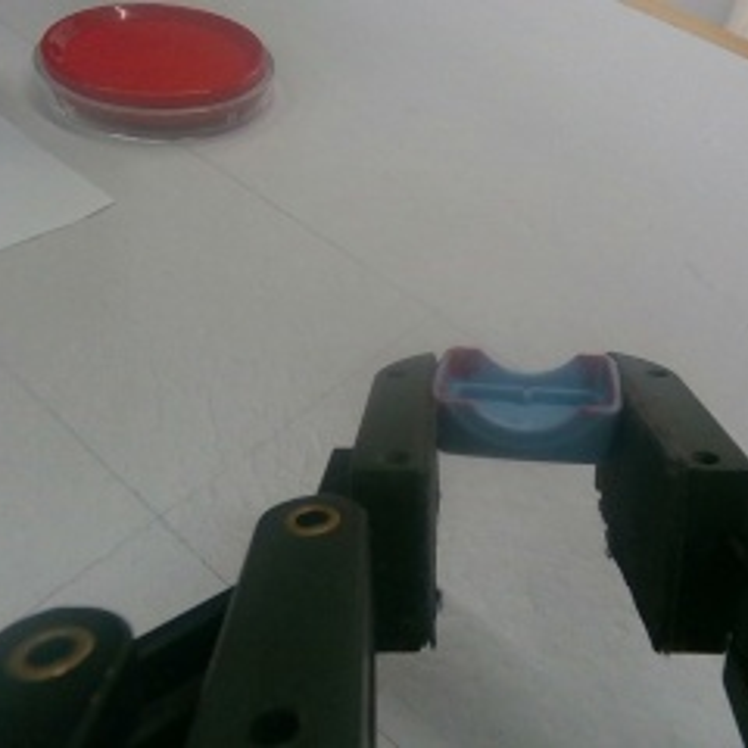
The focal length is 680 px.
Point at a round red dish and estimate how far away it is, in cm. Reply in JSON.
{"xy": [160, 70], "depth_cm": 23.5}
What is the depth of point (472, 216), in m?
0.231
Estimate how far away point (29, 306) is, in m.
0.172
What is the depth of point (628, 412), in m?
0.080
